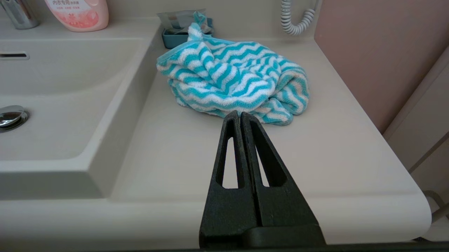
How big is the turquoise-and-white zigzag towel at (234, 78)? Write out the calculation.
Actual span ≈ 23.4 cm
Edge pixels: (161, 55), (307, 102)
Span in pixels = √((307 - 161)² + (102 - 55)²) = 153 px
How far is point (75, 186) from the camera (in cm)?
26.9
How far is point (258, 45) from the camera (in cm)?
37.1
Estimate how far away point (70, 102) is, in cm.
47.2
